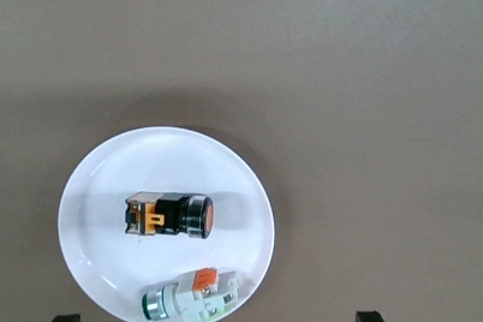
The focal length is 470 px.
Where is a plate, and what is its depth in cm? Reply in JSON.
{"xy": [117, 267], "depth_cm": 41.7}
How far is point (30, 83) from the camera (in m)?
0.388
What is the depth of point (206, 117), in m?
0.390
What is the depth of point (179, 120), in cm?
39.2
